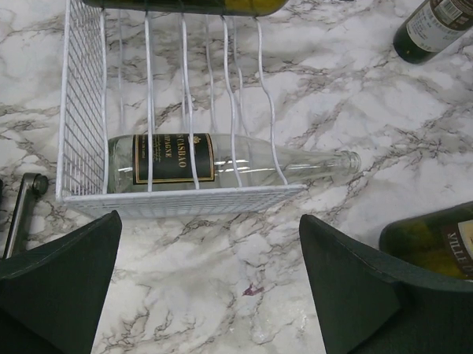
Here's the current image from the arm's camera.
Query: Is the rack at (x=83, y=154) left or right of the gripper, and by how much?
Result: 126 millimeters to the left
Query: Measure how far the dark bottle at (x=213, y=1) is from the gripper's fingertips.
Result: 248 millimeters
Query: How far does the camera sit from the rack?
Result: 292 millimeters
